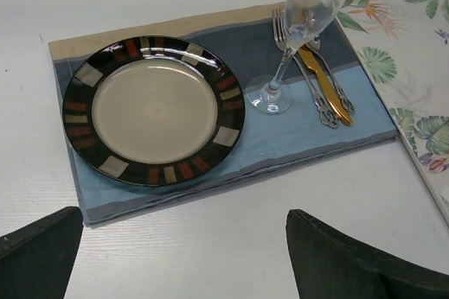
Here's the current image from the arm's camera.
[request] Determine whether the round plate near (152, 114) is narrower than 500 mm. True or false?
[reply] True
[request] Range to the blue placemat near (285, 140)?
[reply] 425 mm
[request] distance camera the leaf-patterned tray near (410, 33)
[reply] 526 mm
